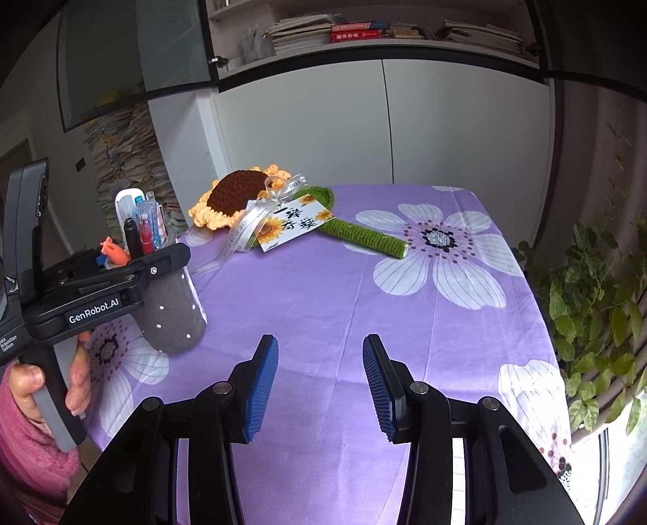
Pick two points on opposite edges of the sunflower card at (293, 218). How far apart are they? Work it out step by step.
Real size ≈ 10.5 cm
Opposite edges: (257, 235), (322, 206)
Size in the image = √((322 − 257)² + (235 − 206)²) = 71 px
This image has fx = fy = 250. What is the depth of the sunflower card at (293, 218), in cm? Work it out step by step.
Depth = focal length × real size / size in the image = 250 × 10.5 / 71 = 37.0 cm
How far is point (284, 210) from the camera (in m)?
0.374
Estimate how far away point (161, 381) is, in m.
0.198
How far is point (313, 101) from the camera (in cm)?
57.1
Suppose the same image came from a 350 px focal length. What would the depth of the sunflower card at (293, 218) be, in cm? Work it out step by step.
Depth = focal length × real size / size in the image = 350 × 10.5 / 71 = 51.8 cm
